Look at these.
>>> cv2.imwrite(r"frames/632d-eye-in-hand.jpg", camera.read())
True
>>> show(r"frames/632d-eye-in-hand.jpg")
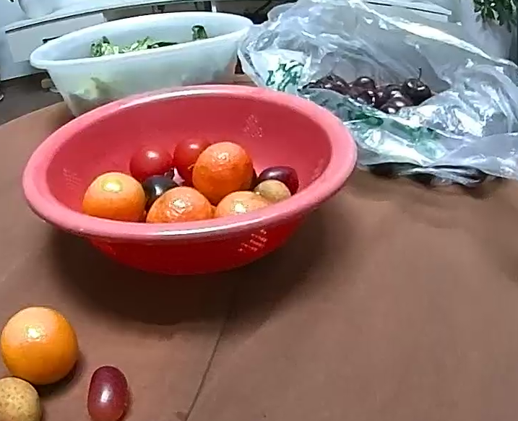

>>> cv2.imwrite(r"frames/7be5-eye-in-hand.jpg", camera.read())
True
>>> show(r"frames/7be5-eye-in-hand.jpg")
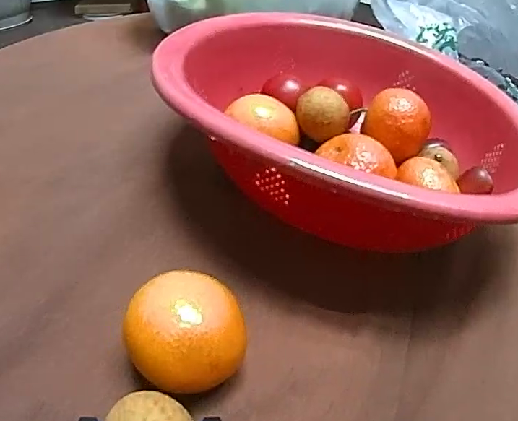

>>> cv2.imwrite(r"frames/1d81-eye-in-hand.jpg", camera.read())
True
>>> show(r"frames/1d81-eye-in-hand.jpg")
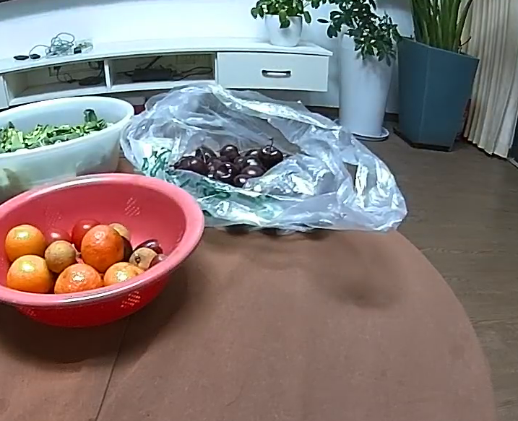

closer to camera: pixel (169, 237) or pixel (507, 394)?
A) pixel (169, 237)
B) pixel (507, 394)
A
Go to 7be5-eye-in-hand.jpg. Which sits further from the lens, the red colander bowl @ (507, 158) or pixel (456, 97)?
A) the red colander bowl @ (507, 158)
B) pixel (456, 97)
B
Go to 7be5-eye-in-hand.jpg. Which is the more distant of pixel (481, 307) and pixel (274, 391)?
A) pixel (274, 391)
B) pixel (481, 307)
B
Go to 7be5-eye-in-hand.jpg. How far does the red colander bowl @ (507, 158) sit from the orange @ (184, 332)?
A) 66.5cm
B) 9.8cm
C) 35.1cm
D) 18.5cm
D
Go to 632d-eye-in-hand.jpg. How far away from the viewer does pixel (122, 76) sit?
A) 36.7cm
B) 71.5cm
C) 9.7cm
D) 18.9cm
A
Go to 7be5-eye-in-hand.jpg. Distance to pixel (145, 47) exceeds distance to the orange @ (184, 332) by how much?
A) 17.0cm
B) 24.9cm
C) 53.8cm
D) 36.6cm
B
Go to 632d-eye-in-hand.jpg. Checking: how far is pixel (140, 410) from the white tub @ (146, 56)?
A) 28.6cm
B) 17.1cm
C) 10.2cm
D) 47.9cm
A
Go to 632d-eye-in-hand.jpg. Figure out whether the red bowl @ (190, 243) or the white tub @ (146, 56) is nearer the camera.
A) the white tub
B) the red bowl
B
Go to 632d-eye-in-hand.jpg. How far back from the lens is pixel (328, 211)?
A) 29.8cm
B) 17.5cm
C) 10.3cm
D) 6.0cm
A
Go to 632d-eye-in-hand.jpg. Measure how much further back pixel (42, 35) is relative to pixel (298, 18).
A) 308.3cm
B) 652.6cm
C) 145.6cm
C
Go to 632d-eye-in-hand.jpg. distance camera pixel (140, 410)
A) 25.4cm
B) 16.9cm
B
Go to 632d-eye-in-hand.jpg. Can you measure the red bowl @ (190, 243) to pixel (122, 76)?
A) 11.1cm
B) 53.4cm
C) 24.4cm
C
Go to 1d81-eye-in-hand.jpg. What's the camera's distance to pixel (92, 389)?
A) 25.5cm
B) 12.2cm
A
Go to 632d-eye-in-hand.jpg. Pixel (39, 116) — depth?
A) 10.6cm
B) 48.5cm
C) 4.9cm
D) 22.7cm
B
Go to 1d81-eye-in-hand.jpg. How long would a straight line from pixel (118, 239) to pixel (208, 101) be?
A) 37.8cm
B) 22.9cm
B
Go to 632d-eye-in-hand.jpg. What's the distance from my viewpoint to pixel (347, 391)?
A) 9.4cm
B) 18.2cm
B
